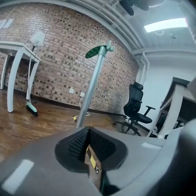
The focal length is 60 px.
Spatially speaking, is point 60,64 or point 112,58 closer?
point 60,64

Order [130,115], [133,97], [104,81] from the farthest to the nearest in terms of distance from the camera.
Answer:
[104,81] > [133,97] > [130,115]

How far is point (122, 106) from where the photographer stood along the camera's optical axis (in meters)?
2.267

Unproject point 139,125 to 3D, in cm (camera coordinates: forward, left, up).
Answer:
(195.8, -157.6, -100.4)

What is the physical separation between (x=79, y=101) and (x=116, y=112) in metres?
1.488

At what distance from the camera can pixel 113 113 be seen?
81.92 inches

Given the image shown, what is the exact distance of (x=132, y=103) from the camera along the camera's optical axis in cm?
128.1

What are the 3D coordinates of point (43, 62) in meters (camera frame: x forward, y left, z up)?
(0.719, 0.946, 0.658)

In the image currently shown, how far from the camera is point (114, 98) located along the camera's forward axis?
6.238 feet

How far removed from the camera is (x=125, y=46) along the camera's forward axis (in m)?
1.642

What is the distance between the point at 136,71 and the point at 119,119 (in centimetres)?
205.2

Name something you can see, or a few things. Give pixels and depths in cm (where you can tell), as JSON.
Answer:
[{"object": "black office chair", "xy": [137, 107], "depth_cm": 136.0}, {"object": "curved teal grip", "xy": [99, 51]}]

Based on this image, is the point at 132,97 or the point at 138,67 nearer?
the point at 132,97

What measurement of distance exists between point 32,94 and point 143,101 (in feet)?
10.170

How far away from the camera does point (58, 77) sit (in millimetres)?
942

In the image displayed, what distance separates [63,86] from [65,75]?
8.48 inches

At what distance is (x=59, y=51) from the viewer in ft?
2.674

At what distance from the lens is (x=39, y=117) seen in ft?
1.702
